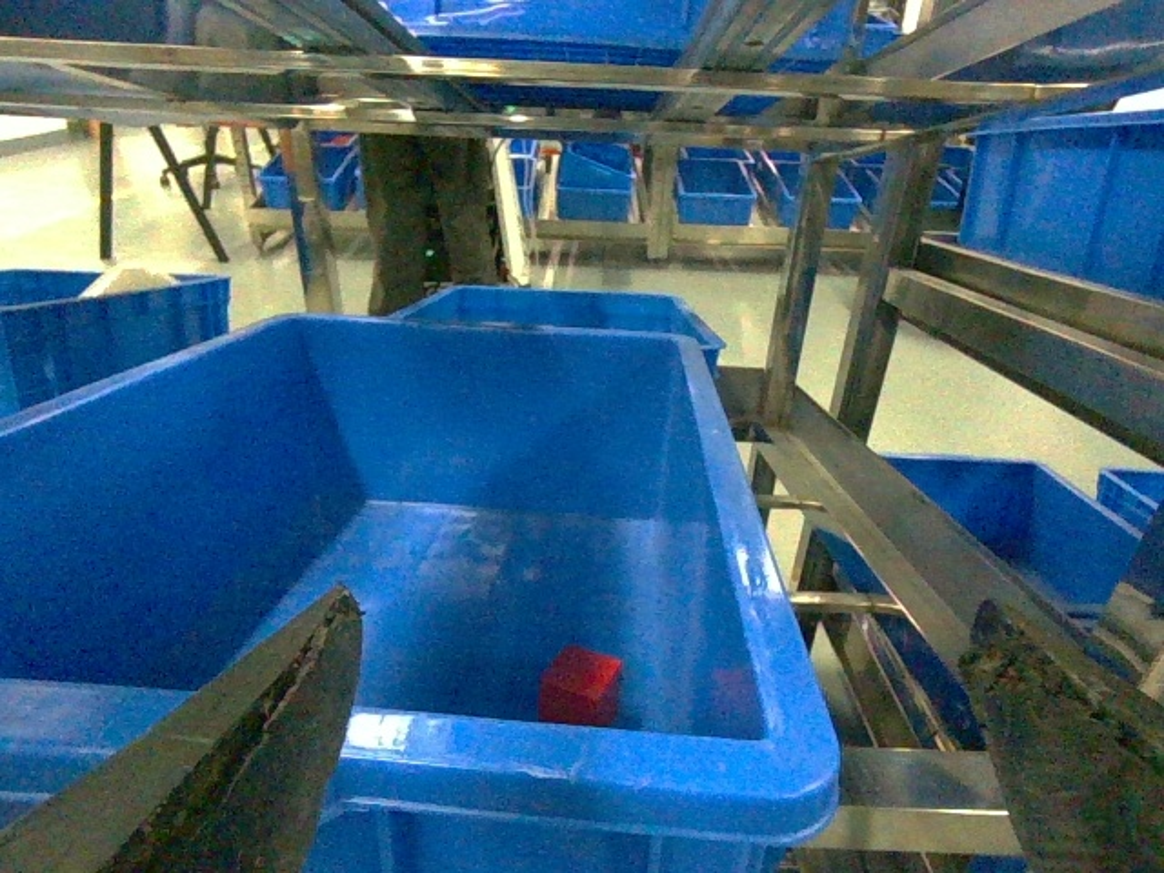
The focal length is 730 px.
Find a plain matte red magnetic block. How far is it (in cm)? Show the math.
Position in the image: (579, 682)
Edges: (542, 682), (618, 689)
Span in pixels = sqrt((618 - 542)**2 + (689 - 682)**2) = 76 px
True span ~ 4.1 cm
Distance from the camera = focal length * true span / span in pixels = 730 * 4.1 / 76 = 39.4 cm
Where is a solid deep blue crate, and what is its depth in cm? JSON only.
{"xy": [1064, 199], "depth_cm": 78.7}
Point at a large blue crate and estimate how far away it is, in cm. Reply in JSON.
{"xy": [1130, 491], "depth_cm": 114.8}
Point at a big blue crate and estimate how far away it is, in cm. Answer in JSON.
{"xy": [62, 344], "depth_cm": 71.1}
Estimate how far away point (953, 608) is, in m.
0.561
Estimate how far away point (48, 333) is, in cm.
68.9
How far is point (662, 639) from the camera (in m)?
0.469
